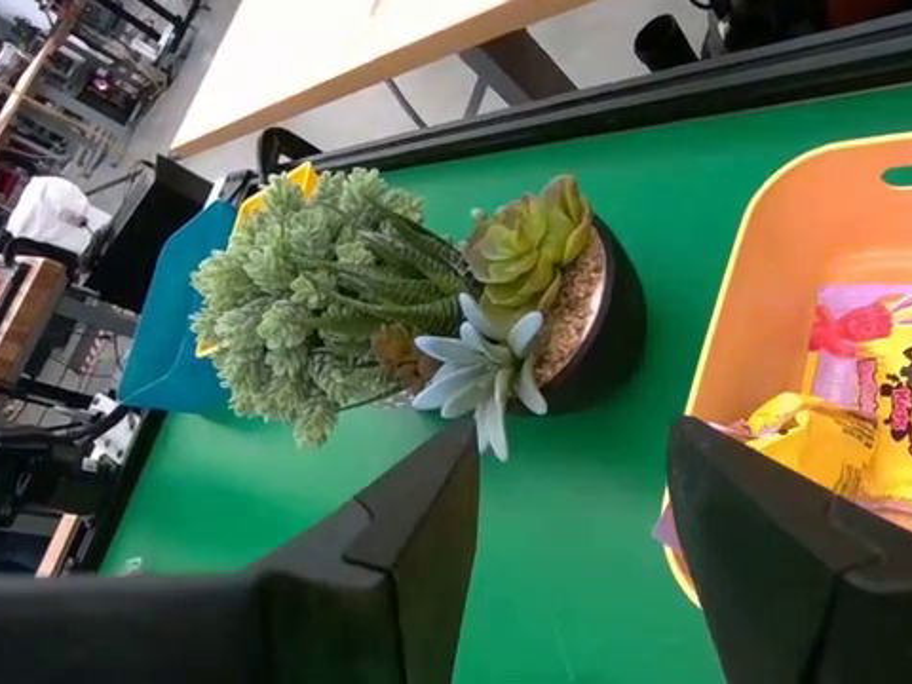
What direction, left or right, puts the gripper in line with the orange bin located at (770, 303)? Reply in plain English.
Answer: Right for the orange bin located at (770, 303).
Report the distance the orange bin located at (770, 303) lies ahead of the fingertips along the gripper's heading. Measure in centimeters. Reply in plain English.
Answer: Roughly 12.2 cm.
